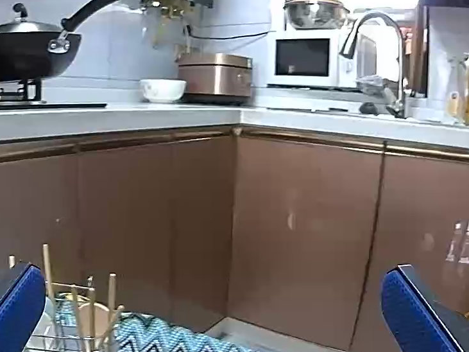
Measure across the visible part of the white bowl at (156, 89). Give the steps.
Physical size ≈ 16.3 cm
Opposite edges: (141, 91), (184, 91)
Size in pixels = 184 − 141 = 43 px
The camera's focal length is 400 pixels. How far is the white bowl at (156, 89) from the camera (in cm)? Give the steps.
Distance = focal length × physical size / size in pixels = 400 × 16.3 / 43 = 151.6 cm
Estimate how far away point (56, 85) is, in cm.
127.7
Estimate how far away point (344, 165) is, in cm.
103.8
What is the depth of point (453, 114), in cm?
126.4
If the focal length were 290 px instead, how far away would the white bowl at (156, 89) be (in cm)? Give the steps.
Distance = focal length × physical size / size in pixels = 290 × 16.3 / 43 = 109.9 cm
